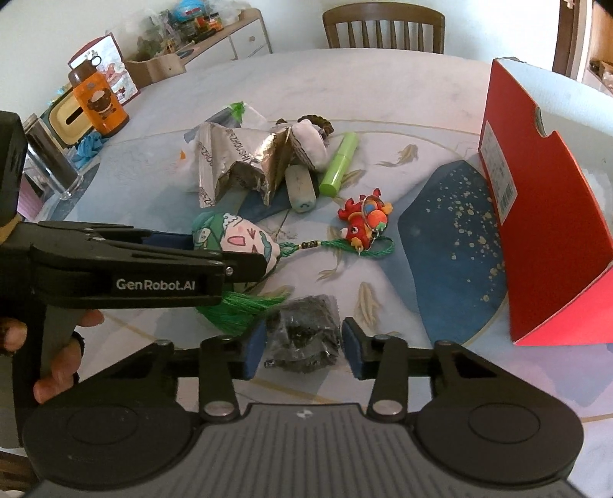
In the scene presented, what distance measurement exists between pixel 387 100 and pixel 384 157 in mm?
126

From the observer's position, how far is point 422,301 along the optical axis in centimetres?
18.3

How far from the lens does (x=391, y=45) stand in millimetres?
854

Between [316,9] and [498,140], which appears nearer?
[498,140]

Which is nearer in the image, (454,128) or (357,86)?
(454,128)

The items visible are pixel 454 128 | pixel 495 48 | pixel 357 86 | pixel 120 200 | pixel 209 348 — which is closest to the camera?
pixel 209 348

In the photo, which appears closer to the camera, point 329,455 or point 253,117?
point 329,455

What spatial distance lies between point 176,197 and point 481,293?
12.27 inches

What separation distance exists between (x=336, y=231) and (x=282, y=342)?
0.385ft

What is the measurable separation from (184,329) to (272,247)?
96mm

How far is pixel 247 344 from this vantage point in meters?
0.094

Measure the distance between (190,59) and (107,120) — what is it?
34.7cm

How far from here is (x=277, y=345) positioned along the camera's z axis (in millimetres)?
136

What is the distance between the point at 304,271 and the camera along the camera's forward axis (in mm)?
215

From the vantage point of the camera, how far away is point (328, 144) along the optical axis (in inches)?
11.53

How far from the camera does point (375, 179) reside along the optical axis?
0.253m

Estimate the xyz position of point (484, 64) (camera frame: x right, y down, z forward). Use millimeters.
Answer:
(344, -365, 373)

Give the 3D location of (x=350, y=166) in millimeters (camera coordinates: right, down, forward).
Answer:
(46, -87, 268)

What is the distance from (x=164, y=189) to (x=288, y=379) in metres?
0.268

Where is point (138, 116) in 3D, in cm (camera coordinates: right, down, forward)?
(-36.9, -31.1, 50.9)

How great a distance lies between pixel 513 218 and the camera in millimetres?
168

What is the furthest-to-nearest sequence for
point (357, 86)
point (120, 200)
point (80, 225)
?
1. point (357, 86)
2. point (120, 200)
3. point (80, 225)

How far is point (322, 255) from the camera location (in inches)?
8.64
